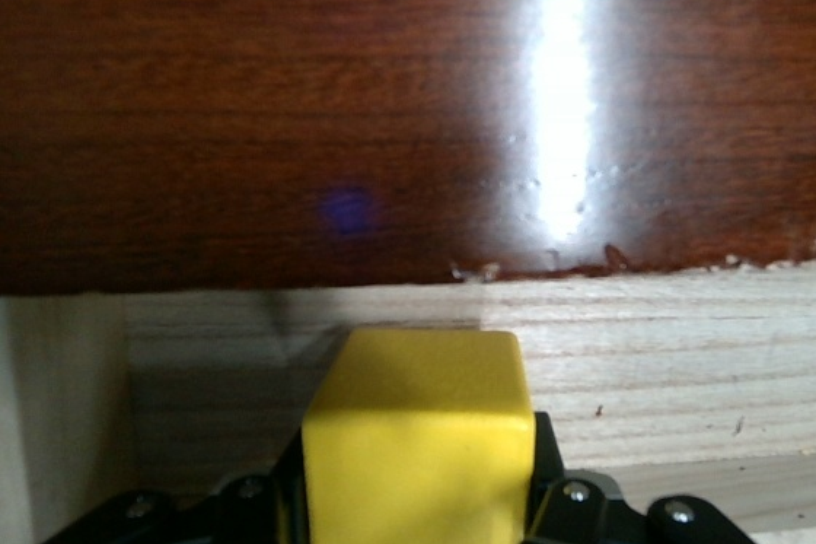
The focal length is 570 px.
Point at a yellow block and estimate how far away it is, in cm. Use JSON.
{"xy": [418, 428], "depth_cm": 11.7}
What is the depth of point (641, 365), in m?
0.20
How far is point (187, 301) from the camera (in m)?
0.17
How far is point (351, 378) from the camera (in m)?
0.13
